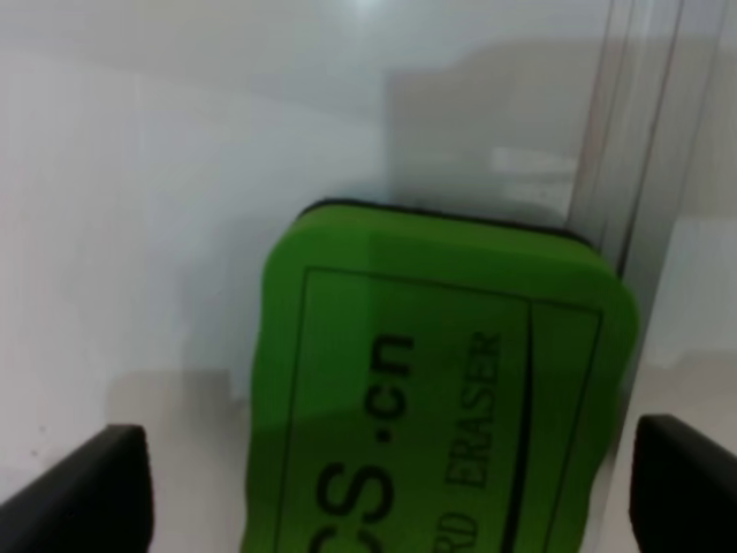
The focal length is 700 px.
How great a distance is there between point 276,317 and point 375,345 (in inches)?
0.67

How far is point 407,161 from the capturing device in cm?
13.3

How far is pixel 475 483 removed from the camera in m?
0.123

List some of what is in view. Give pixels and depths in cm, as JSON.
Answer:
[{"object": "eraser", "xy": [438, 392], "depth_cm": 11.8}]

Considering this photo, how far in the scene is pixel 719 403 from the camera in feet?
0.482

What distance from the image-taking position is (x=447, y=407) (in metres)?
0.119

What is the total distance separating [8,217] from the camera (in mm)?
143

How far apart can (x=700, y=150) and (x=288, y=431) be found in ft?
0.298

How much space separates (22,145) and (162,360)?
2.01 inches

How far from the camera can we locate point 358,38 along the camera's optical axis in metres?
0.126

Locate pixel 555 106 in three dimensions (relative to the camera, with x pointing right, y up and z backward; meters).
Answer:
(0.033, 0.031, -0.127)

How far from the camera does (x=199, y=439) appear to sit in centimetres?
15.8

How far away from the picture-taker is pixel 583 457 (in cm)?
12.0

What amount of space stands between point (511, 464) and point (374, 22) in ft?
0.266

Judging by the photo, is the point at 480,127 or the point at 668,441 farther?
the point at 480,127

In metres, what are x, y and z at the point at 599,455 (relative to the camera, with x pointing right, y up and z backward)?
(0.038, -0.030, -0.119)

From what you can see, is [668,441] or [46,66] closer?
[668,441]
